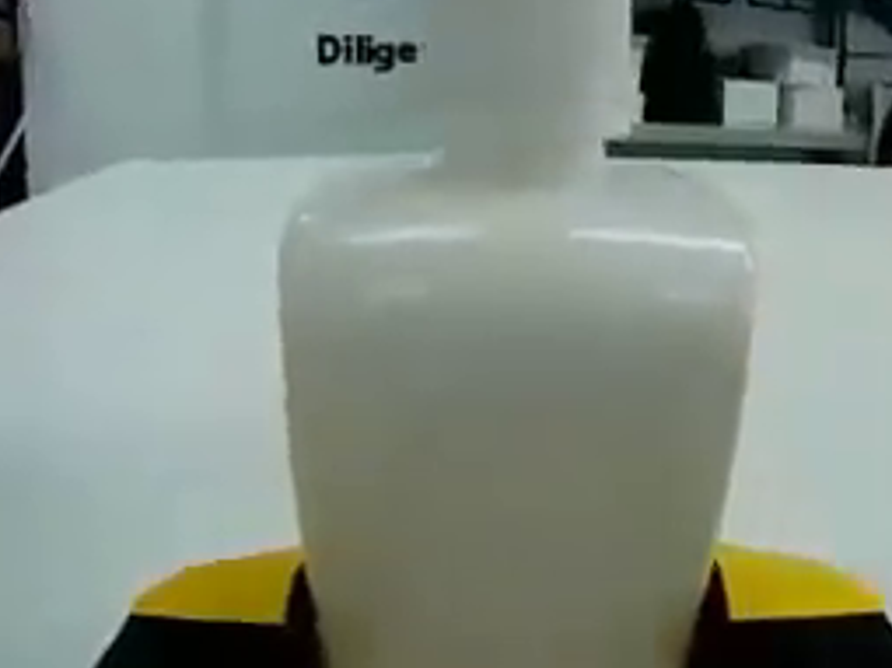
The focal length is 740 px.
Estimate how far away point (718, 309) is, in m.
0.079
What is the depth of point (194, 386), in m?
0.320
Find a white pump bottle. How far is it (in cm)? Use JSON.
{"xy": [519, 309], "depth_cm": 7.7}
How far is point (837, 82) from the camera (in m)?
2.999
